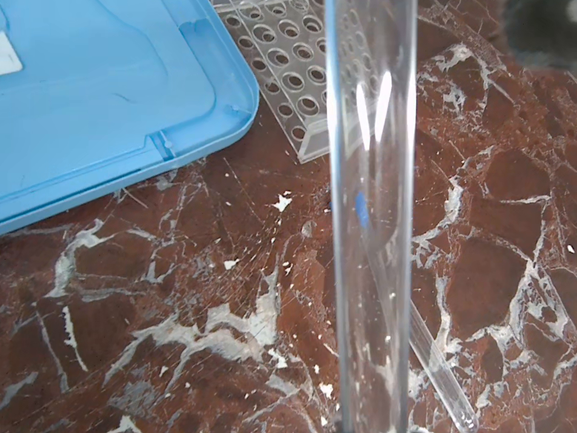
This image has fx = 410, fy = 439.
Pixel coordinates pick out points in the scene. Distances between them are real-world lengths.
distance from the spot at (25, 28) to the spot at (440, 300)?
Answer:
11.7 inches.
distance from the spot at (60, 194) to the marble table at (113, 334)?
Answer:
2.9 inches.
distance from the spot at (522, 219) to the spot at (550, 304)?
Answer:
2.6 inches.
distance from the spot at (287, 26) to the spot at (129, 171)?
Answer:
6.2 inches.
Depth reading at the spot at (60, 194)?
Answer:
9.6 inches.
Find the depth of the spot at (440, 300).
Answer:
10.4 inches.
